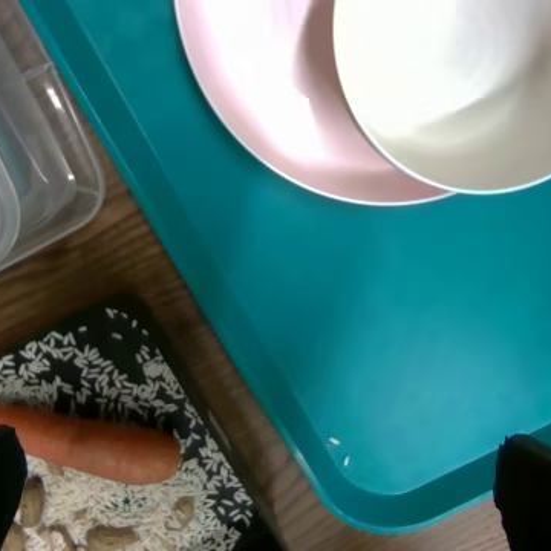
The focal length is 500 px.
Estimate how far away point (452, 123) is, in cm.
22.9
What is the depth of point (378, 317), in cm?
26.1
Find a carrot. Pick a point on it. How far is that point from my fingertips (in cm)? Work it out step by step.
Where the fingertips would meet: at (257, 452), depth ≈ 9.5 cm
Carrot: at (132, 456), depth ≈ 24.5 cm
Ahead = object depth - fingertip depth = 24.5 - 9.5 = 15.0 cm
Right of the fingertips ≈ -6.3 cm
Down from the fingertips ≈ 5.5 cm
Total distance = √(ahead² + right² + down²) = √(15.0² + (-6.3)² + 5.5²) = 17.2 cm
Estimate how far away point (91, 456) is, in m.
0.24
